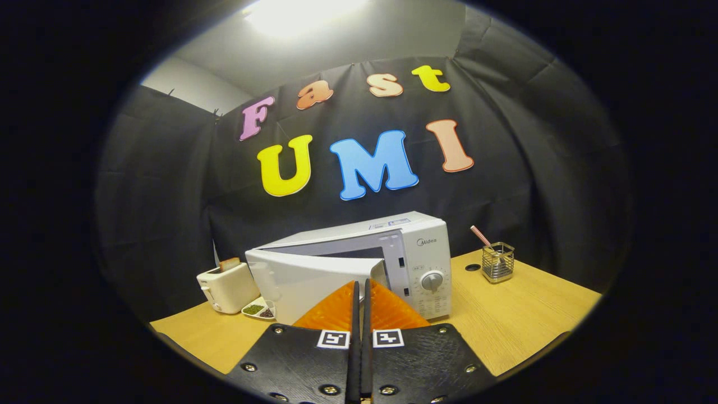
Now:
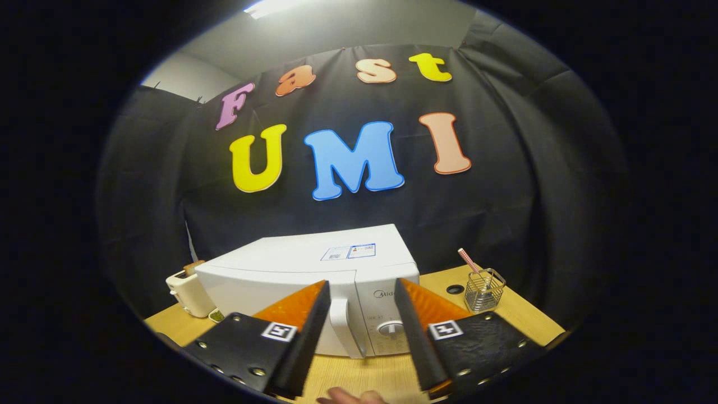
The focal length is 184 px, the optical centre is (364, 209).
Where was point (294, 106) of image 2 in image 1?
[316, 119]
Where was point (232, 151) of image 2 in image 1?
[260, 159]
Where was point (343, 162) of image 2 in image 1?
[365, 166]
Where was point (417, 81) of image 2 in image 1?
[421, 92]
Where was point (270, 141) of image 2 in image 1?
[298, 150]
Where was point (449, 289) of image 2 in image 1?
[467, 268]
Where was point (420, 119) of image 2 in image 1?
[427, 126]
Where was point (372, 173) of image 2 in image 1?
[391, 174]
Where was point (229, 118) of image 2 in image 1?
[253, 129]
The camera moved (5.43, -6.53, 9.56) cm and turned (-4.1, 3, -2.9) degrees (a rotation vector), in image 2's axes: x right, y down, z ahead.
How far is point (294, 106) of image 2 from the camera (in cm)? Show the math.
Match in image 1: (316, 119)
Lens distortion: too large to triangulate
Estimated depth: about 64.1 cm
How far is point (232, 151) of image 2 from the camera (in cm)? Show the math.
Match in image 1: (260, 159)
Lens distortion: too large to triangulate
Estimated depth: about 67.1 cm
